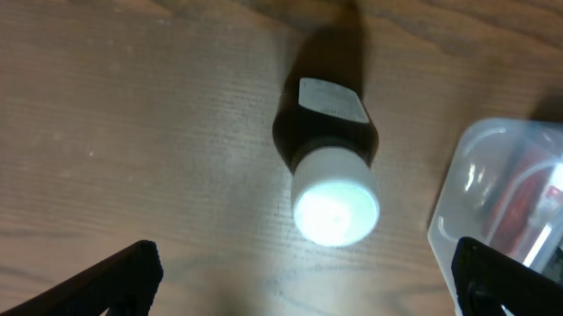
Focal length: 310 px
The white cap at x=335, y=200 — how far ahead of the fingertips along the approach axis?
approx. 12 millimetres
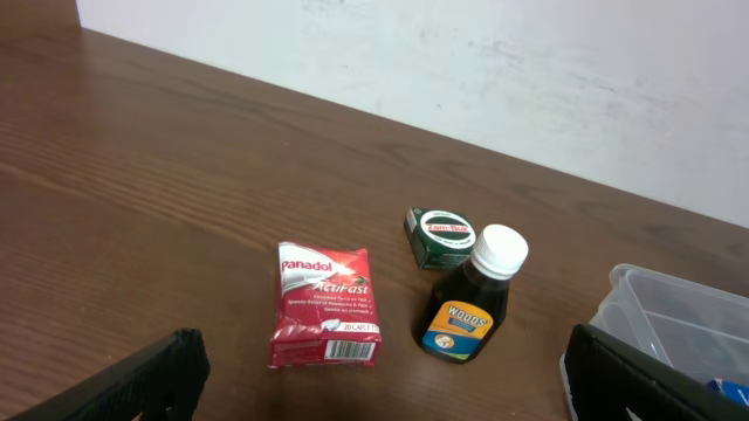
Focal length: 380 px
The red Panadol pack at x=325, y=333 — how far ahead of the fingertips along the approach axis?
approx. 109 millimetres
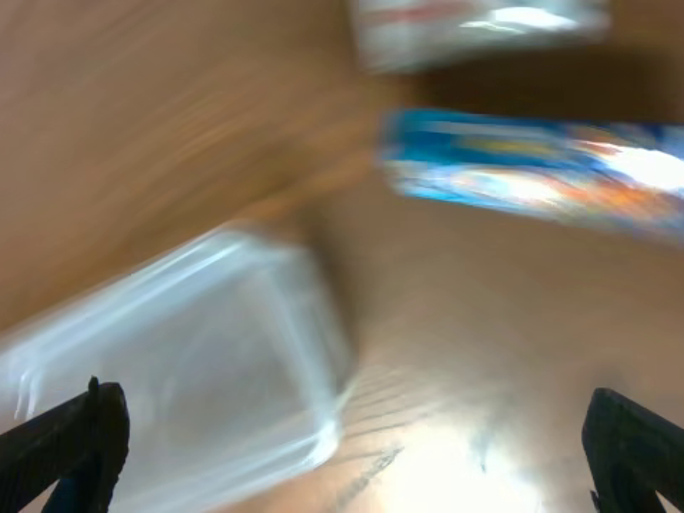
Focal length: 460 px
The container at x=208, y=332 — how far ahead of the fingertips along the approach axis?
approx. 223 millimetres
